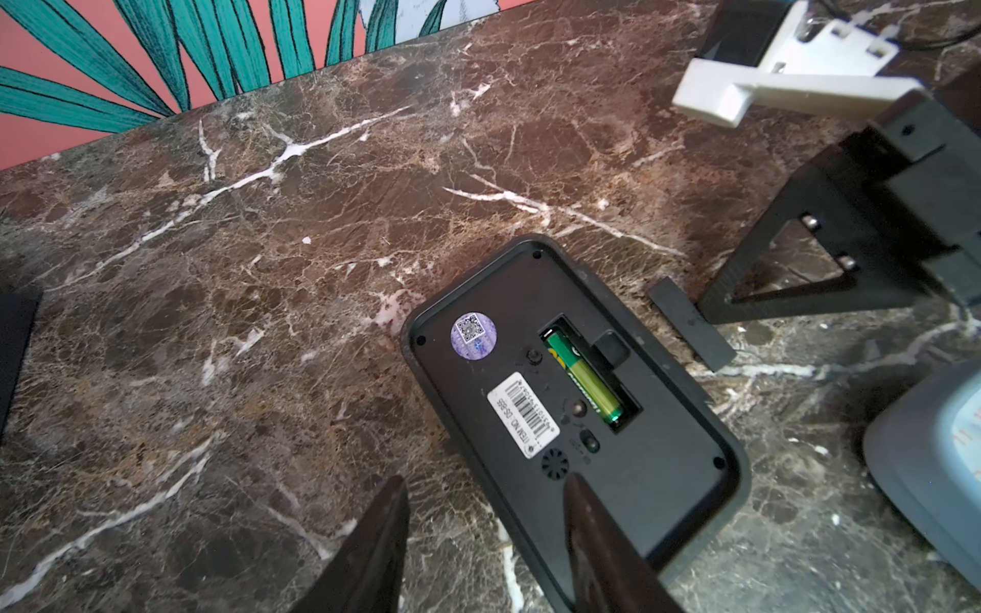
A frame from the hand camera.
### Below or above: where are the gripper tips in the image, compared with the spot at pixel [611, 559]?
above

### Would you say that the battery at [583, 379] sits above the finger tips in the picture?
yes

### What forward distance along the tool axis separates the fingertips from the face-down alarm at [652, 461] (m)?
0.041 metres

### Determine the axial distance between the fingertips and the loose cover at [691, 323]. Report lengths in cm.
11.3 centimetres

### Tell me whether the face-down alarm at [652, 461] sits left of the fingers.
no

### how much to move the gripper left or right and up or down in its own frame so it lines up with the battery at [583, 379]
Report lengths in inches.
2.0 inches to the right, 0.9 inches down

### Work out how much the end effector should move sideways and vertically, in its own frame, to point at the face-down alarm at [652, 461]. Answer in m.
0.074 metres to the right, 0.039 metres down

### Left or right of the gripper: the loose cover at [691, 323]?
right

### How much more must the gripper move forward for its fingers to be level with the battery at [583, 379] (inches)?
2.9 inches

